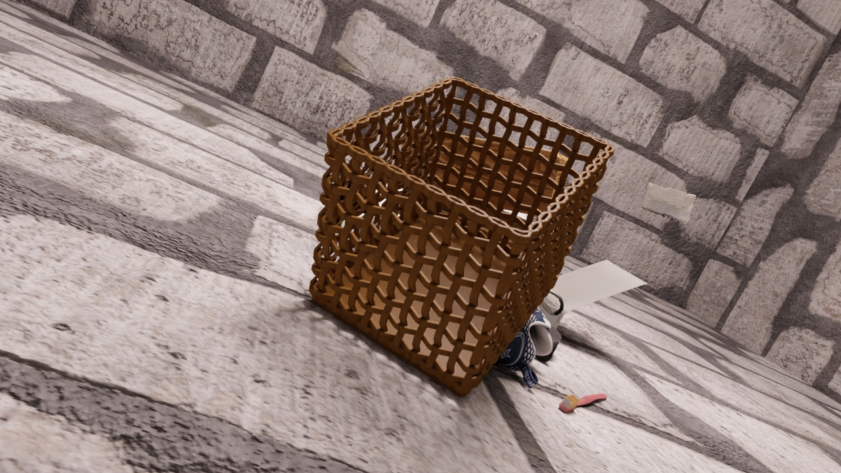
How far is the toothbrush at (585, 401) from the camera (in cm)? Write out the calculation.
Opposite edges: (560, 410), (605, 394)
True span across the view ≈ 6.4 cm
Span in the image = √((605 − 560)² + (410 − 394)²) = 48 px
Focal length ≈ 600 px
Depth = focal length × true span ÷ span in the image = 600 × 6.4 ÷ 48 = 80.0 cm
